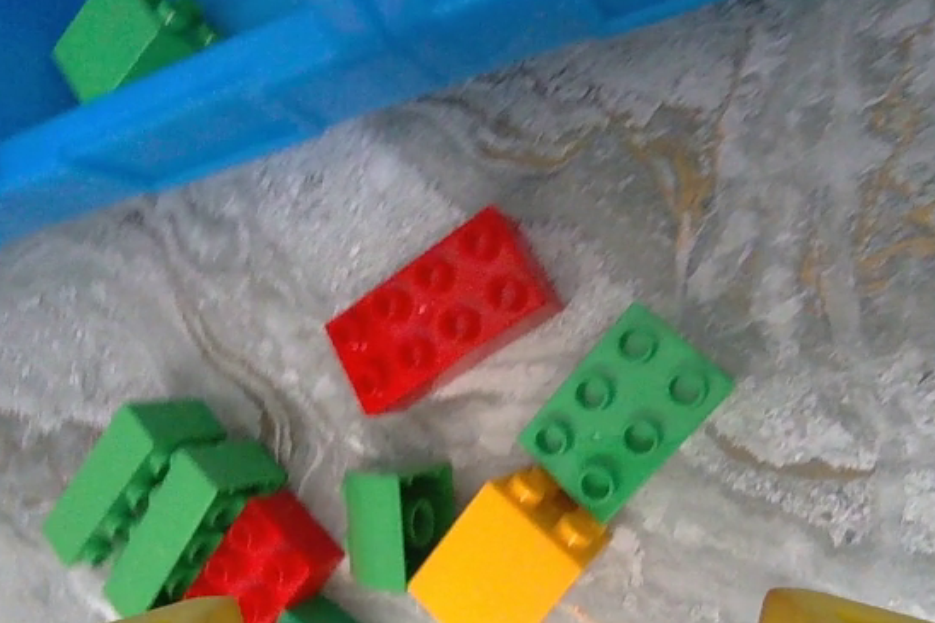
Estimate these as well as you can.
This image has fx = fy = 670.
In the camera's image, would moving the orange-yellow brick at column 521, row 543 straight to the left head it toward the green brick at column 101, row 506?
yes
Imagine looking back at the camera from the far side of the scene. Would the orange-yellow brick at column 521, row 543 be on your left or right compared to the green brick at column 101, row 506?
left
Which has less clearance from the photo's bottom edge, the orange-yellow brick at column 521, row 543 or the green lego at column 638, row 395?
the orange-yellow brick
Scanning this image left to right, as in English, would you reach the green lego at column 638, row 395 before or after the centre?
after
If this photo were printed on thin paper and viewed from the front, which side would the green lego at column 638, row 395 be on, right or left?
right
